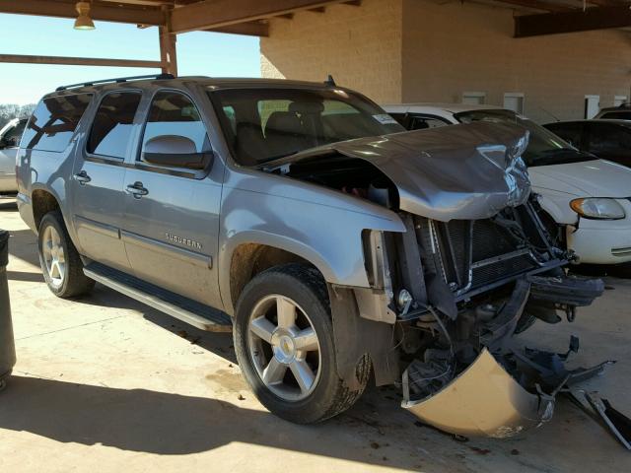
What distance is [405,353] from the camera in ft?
11.2

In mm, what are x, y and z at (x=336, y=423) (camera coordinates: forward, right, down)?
(3613, 123, 1088)

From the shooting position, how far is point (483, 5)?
15055 mm

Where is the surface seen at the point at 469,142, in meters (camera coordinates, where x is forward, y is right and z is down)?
(3.66, 0.91, -0.56)

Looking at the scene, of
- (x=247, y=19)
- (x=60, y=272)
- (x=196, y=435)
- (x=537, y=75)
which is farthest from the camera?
(x=537, y=75)

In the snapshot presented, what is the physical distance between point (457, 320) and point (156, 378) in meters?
2.16

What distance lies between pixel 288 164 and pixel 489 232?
1274mm

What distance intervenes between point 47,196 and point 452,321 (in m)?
4.56

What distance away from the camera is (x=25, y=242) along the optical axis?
910cm

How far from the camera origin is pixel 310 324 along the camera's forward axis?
3434 mm

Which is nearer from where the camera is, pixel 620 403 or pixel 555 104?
pixel 620 403

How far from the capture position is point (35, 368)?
14.6ft

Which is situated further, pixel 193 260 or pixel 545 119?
pixel 545 119

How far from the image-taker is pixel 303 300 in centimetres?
331

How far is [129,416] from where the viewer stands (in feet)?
12.2

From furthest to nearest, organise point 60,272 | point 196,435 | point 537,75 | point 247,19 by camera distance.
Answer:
1. point 537,75
2. point 247,19
3. point 60,272
4. point 196,435

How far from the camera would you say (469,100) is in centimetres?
1505

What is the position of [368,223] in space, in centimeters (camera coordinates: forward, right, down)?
(303, 26, -7)

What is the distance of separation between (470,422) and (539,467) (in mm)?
518

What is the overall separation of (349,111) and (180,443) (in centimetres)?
277

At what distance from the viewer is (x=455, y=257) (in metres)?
3.38

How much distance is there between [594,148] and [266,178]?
714 cm
